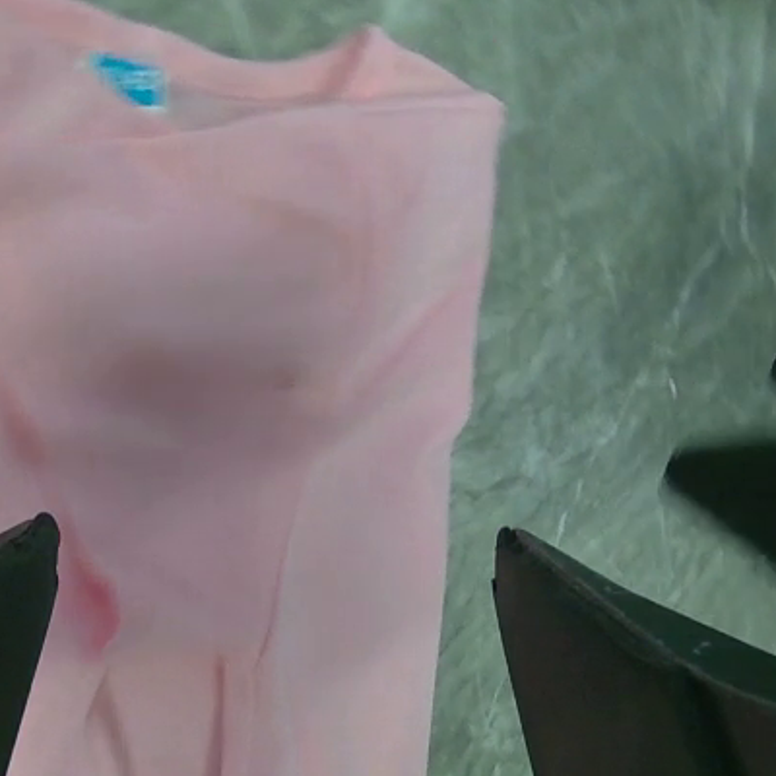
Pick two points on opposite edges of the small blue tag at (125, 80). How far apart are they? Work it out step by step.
Actual size ≈ 2.1 cm
Endpoints: (96, 72), (165, 91)
Apparent size = √((165 − 96)² + (91 − 72)²) = 72 px
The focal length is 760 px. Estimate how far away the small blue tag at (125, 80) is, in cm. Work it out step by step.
Depth = focal length × actual size / apparent size = 760 × 2.1 / 72 = 22.2 cm
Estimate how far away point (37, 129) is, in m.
0.218
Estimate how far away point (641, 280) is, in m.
0.328
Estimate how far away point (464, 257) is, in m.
0.286
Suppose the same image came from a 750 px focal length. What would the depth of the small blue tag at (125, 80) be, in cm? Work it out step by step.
Depth = focal length × actual size / apparent size = 750 × 2.1 / 72 = 21.9 cm
